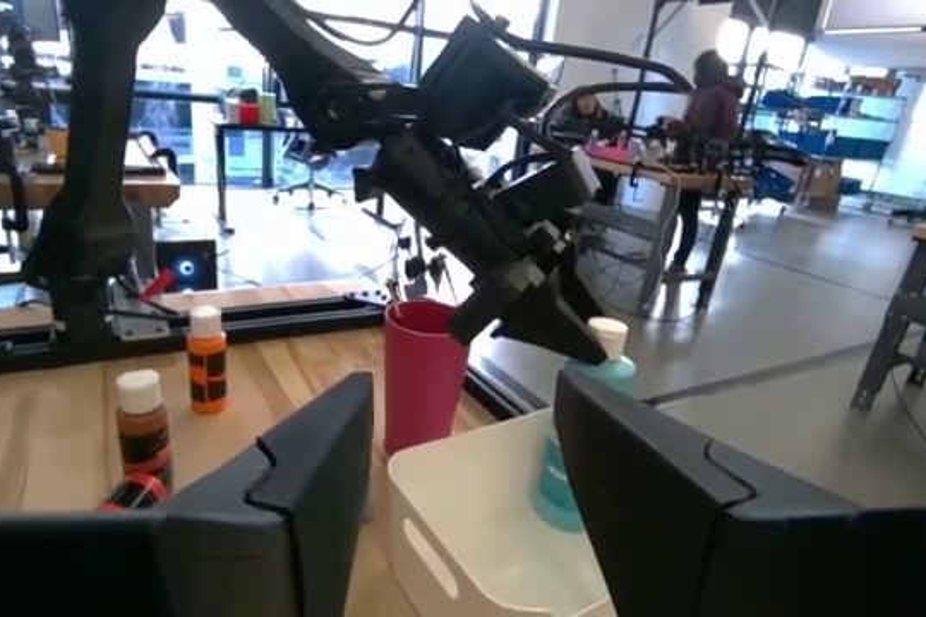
Are my finger tips less than 24 cm off from the bottle at x=208, y=345?
A. No B. Yes
=> A
